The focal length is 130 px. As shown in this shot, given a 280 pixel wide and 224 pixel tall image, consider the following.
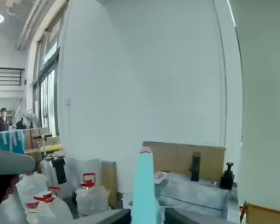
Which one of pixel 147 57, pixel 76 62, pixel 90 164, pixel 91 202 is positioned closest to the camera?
pixel 91 202

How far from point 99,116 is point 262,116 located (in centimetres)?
139.4

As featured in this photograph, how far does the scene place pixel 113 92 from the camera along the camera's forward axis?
122.2cm

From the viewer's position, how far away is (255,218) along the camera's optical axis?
351 mm

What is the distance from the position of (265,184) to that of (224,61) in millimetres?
875

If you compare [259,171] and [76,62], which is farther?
[76,62]

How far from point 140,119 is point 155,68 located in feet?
1.337

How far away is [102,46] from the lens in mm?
1385

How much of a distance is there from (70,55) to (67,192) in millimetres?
1801

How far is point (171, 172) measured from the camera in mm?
816

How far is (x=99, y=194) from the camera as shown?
85.1cm

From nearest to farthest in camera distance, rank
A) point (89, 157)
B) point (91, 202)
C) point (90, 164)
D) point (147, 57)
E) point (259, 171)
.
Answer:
point (259, 171), point (91, 202), point (147, 57), point (90, 164), point (89, 157)

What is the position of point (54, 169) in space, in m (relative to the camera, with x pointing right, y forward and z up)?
(-0.807, 1.000, -0.479)

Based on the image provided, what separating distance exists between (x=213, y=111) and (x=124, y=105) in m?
0.709

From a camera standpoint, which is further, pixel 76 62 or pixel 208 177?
pixel 76 62

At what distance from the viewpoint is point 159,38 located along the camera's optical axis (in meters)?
0.987

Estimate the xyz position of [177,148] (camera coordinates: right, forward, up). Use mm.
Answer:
(254, 811, -241)

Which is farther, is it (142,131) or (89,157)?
(89,157)

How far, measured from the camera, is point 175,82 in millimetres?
892

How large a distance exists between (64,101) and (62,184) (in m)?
1.204

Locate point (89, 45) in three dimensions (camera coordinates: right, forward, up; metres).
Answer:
(-0.607, 1.535, 0.818)

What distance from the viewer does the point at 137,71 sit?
3.555 feet

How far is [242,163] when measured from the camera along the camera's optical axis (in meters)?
0.686
